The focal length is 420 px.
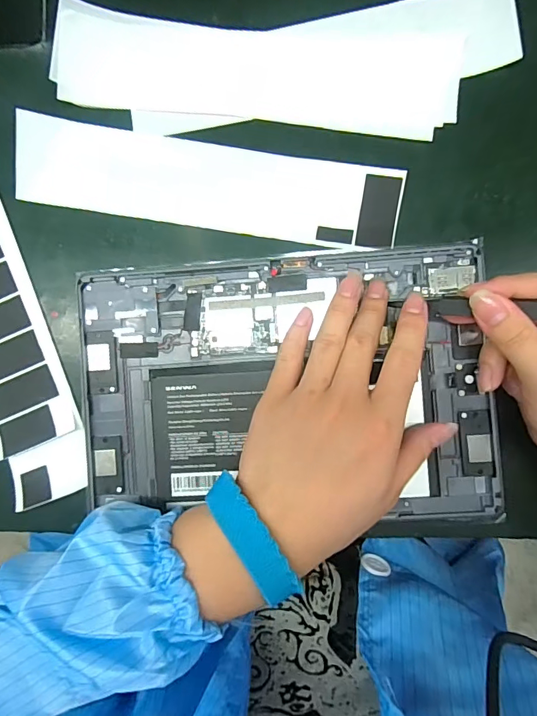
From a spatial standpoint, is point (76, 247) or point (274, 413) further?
point (76, 247)

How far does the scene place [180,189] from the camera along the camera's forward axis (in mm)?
298

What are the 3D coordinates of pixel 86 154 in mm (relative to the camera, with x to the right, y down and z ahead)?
(-127, -142, 296)

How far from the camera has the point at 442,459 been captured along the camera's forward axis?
10.49 inches

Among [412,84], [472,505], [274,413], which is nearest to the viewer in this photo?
[274,413]

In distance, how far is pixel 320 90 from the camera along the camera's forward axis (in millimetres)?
295

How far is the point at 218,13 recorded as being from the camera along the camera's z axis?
0.303 metres

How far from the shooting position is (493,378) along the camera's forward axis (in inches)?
9.60

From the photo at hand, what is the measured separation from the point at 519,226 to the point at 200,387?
24.0 cm

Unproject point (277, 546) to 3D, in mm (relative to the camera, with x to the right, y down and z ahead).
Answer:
(4, 89, 201)

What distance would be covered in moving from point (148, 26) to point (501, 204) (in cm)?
27.3

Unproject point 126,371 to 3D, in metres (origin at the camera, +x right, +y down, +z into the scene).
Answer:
(-0.092, 0.009, 0.273)

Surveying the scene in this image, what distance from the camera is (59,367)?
0.301 m

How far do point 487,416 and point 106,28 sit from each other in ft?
1.187

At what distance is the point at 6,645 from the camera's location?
19.6 centimetres

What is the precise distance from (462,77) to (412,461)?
25.9 centimetres

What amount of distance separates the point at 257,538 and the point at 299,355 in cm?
10.0

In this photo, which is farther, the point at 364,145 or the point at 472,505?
the point at 364,145

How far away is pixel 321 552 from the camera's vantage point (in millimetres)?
212

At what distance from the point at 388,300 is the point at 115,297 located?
0.573 ft

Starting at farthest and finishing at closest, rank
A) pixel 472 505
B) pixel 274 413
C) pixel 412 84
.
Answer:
1. pixel 412 84
2. pixel 472 505
3. pixel 274 413

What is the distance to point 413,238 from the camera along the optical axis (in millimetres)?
289
